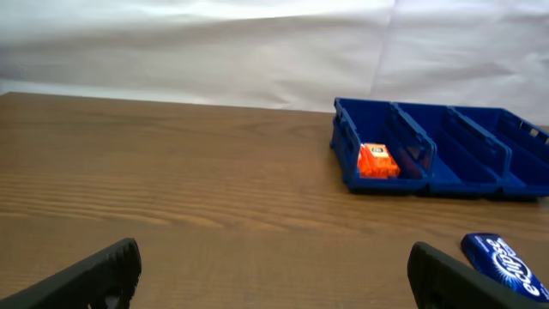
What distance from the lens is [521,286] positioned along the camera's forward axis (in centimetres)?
24.8

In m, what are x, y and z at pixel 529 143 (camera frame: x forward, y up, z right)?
(0.407, 0.017, 0.386)

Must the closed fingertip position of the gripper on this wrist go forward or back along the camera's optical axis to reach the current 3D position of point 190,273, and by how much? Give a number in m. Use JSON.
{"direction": "forward", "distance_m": 0.167}

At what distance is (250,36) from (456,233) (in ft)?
1.469

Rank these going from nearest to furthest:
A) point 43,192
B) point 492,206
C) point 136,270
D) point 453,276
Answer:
1. point 453,276
2. point 136,270
3. point 43,192
4. point 492,206

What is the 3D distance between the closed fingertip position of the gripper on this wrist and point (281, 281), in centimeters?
18.7

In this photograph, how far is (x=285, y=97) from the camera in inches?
22.75

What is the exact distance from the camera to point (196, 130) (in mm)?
497

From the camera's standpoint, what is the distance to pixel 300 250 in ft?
0.967

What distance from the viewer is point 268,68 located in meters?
0.546

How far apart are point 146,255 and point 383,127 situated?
39.7cm

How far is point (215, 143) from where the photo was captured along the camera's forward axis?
18.30 inches

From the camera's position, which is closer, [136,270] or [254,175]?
[136,270]

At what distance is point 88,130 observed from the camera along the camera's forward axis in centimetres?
47.7

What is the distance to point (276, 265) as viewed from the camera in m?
0.277

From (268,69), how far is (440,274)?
0.516 meters

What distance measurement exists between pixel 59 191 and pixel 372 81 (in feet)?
1.809

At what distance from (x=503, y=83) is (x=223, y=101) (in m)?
0.570

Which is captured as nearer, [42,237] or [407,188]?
[42,237]

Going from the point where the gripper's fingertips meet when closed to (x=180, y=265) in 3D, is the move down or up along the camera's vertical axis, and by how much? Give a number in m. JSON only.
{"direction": "down", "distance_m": 0.072}

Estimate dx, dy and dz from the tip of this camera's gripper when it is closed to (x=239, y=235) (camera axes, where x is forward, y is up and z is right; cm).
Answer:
(21.0, -5.3, -3.2)

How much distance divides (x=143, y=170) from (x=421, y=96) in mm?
545

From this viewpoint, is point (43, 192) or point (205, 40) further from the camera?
point (205, 40)

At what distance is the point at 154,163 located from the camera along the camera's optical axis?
40.7 cm

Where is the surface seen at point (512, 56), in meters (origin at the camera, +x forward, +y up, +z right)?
(0.528, 0.190, 0.467)

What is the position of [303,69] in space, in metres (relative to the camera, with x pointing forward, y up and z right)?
(0.546, 0.168, 0.069)

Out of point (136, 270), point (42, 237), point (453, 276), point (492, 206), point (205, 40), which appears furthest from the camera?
point (205, 40)
